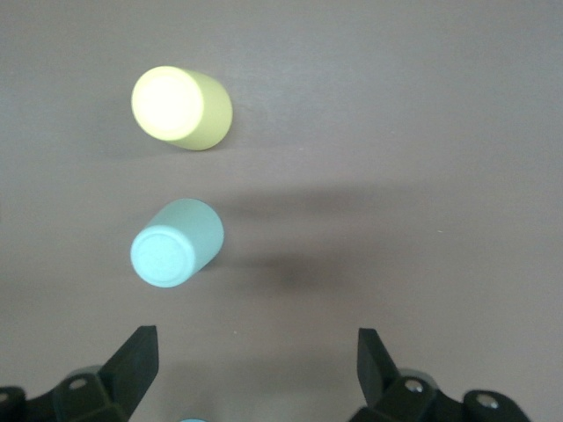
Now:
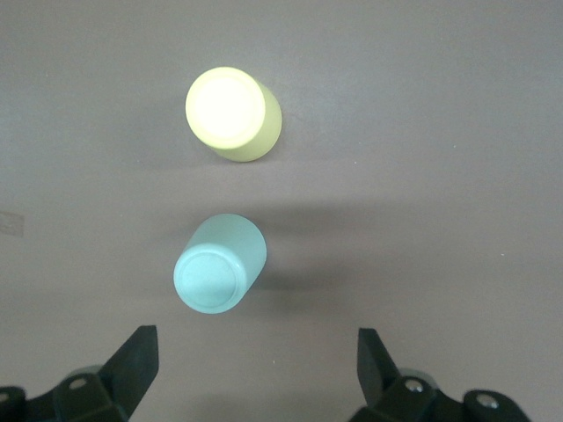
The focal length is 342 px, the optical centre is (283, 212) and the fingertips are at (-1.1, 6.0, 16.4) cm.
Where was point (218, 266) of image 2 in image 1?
[169, 245]
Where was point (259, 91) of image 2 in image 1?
[196, 87]
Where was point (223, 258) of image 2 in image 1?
[173, 237]
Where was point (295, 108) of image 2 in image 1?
[243, 99]
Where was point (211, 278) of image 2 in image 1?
[163, 256]
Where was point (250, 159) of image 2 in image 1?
[203, 148]
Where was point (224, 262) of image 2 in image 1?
[174, 241]
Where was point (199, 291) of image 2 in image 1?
[153, 267]
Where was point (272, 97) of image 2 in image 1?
[219, 90]
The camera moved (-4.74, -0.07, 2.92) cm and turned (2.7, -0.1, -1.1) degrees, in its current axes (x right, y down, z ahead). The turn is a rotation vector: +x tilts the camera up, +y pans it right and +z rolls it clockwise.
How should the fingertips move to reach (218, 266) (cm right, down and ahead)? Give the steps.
In image 1: (169, 245)
Lens distortion: small
With the camera's turn undone = (169, 245) rotated by (-2.7, 0.1, 1.1) degrees = (168, 259)
Parallax in x = 168 - 218 = -50 px
Pixels from centre = 168 - 283 = -115 px
Depth = (focal length · move right - pixels from centre · move ahead) / parallax = (342 · (-4.74) - (-115) · 2.92) / (-50) = (-1621.08 - (-335.8)) / (-50) = -1285.28 / (-50) = 25.7 cm
Right of the camera = (x - centre x) · depth / focal length = (218 - 283) · 25.7 / 342 = -4.9 cm
Down from the camera = (y - centre y) · depth / focal length = (266 - 212) · 25.7 / 342 = 4.1 cm
Offset = (right, down, depth) - fingertips = (-4.9, 4.1, 25.7) - (-1.1, 6.0, 16.4) = (-3.8, -1.9, 9.3) cm
Is that point where the fingertips would close? no
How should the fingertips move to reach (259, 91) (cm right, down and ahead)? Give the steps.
In image 1: (196, 87)
Lens distortion: small
With the camera's turn undone = (196, 87) rotated by (-2.7, 0.1, 1.1) degrees = (200, 103)
Parallax in x = 200 - 259 = -59 px
Pixels from centre = 200 - 283 = -83 px
Depth = (focal length · move right - pixels from centre · move ahead) / parallax = (342 · (-4.74) - (-83) · 2.92) / (-59) = (-1621.08 - (-242.36)) / (-59) = -1378.72 / (-59) = 23.4 cm
Right of the camera = (x - centre x) · depth / focal length = (259 - 283) · 23.4 / 342 = -1.6 cm
Down from the camera = (y - centre y) · depth / focal length = (91 - 212) · 23.4 / 342 = -8.3 cm
Offset = (right, down, depth) - fingertips = (-1.6, -8.3, 23.4) - (-1.1, 6.0, 16.4) = (-0.5, -14.3, 7.0) cm
Is that point where the fingertips would close? no
